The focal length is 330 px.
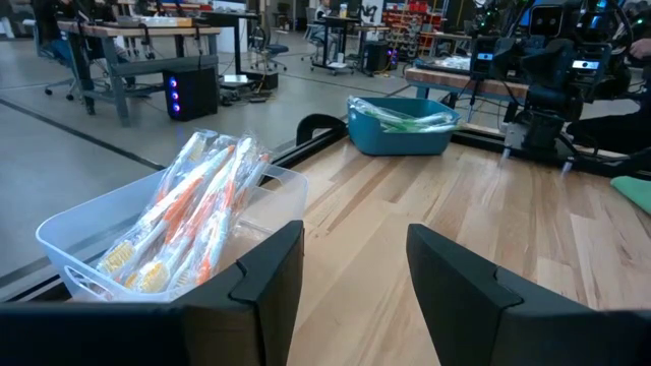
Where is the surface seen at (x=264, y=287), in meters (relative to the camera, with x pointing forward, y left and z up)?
(0.065, 0.012, -0.020)

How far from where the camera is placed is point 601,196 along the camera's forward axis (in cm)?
53.4

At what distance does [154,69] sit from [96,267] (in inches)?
140.11

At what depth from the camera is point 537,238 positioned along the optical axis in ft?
1.368

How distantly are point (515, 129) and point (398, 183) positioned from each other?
0.387 metres

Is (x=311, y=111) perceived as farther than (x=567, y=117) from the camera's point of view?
Yes

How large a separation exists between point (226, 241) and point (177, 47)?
3.983 metres

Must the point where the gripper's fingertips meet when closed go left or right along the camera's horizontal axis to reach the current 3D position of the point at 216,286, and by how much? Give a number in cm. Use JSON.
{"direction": "left", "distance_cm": 3.2}

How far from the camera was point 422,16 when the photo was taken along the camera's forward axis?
5478mm

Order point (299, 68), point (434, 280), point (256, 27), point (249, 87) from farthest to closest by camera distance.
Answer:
point (299, 68)
point (256, 27)
point (249, 87)
point (434, 280)

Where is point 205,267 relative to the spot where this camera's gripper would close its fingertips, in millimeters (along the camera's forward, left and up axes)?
(122, 96, -39)

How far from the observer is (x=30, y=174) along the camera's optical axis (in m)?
2.215

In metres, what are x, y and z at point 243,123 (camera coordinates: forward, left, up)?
(3.518, 0.901, 0.666)

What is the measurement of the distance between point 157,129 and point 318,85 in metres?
2.794

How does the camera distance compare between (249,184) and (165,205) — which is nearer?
(165,205)

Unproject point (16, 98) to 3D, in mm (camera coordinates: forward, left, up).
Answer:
(3650, 3481, 982)

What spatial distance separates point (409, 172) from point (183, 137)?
9.474ft

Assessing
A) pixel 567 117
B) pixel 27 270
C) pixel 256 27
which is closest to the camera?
pixel 567 117

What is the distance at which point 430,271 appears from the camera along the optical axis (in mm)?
85

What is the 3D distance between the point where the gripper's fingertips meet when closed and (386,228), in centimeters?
31.3

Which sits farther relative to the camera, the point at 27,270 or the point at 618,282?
the point at 27,270

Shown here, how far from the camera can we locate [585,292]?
13.19 inches

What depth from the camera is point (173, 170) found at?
0.318 meters

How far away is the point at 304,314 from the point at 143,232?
0.493ft

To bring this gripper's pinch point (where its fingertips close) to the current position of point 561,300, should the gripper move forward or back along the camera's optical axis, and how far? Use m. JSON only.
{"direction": "back", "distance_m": 0.050}

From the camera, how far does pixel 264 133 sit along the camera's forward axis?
10.851 feet

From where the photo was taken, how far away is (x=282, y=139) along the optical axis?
3171 mm
